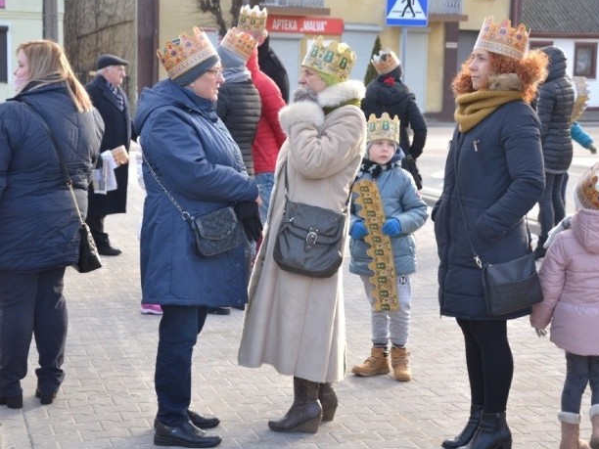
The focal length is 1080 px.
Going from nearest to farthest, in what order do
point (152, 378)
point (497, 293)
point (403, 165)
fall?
point (497, 293), point (152, 378), point (403, 165)

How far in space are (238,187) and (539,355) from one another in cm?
290

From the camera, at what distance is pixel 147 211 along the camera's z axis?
5142 millimetres

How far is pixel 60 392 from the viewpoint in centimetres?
603

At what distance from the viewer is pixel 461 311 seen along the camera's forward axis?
4.98 meters

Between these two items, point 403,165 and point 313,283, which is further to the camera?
point 403,165

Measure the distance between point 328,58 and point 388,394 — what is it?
2.03 metres

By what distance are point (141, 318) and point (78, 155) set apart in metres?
2.45

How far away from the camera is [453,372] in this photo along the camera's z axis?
6.63m

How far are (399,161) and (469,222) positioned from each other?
1711 millimetres

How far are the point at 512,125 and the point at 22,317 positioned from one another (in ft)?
8.96

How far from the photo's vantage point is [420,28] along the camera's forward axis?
3866cm

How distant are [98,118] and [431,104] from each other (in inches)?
1348

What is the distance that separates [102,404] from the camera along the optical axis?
5.81 meters

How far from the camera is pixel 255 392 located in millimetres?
6086

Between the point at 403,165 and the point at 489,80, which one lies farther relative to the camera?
the point at 403,165

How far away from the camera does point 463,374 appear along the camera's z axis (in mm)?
6593

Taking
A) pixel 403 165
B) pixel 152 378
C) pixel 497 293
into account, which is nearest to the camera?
pixel 497 293

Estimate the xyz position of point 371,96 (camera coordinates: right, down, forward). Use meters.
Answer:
(0.68, -1.20, 10.18)

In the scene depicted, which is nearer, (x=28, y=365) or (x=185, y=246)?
(x=185, y=246)

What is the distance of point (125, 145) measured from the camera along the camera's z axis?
34.0 feet

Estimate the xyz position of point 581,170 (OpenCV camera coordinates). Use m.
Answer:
(4.78, -0.91, 18.45)

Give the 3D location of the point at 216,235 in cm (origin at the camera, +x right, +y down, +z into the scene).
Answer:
(-38, 5, 501)
